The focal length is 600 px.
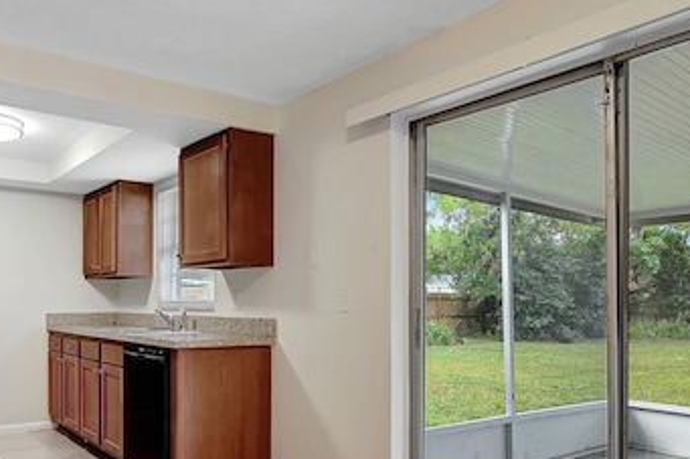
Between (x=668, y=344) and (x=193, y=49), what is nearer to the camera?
(x=668, y=344)

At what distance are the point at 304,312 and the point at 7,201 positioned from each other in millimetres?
3376

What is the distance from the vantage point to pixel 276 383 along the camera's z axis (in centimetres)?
363

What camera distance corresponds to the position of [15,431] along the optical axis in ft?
15.9

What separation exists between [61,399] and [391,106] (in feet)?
12.6

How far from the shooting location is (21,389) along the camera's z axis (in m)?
4.99

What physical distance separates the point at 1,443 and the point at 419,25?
4.42 metres

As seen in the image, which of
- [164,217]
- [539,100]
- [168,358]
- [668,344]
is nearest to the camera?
[668,344]

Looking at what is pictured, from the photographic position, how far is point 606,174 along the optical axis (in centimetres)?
241

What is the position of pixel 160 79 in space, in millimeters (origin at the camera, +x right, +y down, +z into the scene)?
(-1042, -826, 3337)

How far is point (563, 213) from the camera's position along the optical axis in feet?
8.50

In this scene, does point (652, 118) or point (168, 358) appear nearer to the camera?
point (652, 118)

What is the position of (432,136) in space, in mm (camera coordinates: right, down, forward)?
(417, -451, 3160)

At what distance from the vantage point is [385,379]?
2987mm

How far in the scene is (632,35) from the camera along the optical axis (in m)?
2.29

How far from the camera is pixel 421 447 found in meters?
2.98

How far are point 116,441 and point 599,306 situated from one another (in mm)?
3138

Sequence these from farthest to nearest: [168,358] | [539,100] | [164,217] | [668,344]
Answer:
[164,217]
[168,358]
[539,100]
[668,344]

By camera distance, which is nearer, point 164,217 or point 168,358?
point 168,358

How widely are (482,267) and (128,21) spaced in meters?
1.97

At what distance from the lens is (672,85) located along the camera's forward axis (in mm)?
2340

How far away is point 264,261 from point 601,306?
6.58ft

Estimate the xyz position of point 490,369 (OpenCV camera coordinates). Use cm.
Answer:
(67, 67, 284)
